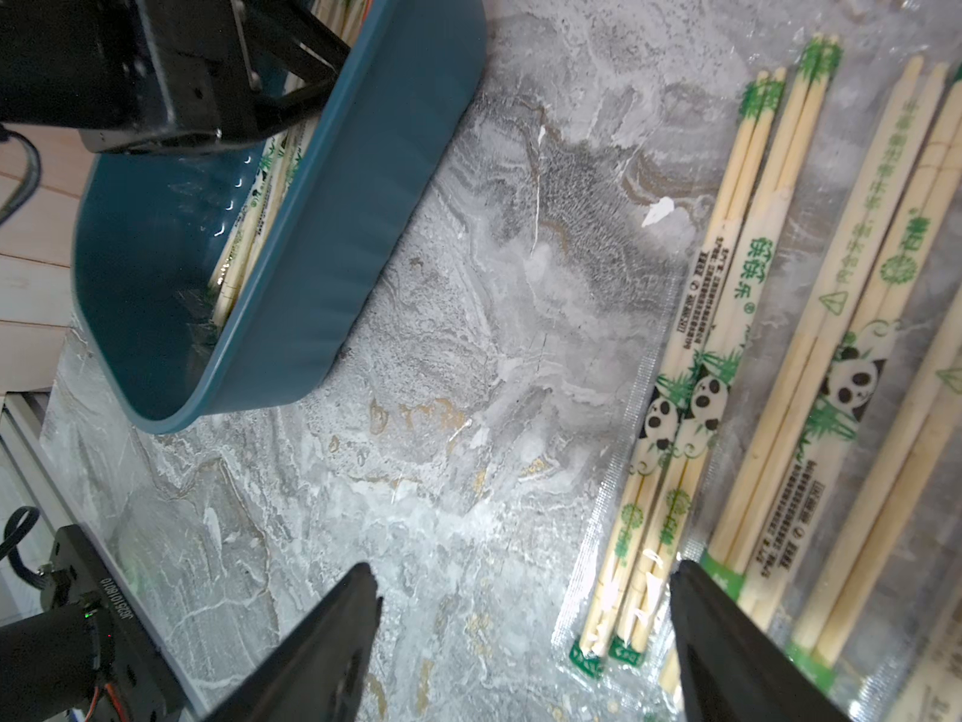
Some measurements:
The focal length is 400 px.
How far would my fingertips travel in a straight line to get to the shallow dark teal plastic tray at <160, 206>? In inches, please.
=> The shallow dark teal plastic tray at <160, 206> sits 11.7 in from the gripper's fingertips.
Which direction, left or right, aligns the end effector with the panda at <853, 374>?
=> To line up with the panda at <853, 374>, the gripper must shift right.
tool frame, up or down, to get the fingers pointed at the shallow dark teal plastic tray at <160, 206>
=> In the gripper's frame, pointing straight at the shallow dark teal plastic tray at <160, 206> requires the gripper to move up.
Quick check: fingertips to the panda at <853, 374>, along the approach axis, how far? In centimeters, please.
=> In the pointing direction, the distance still to close between the jaws and the panda at <853, 374> is 4.2 cm.
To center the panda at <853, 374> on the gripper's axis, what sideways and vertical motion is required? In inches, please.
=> The in-plane displacement from the gripper axis to the panda at <853, 374> amounts to 3.7 in to the right and 1.2 in up.
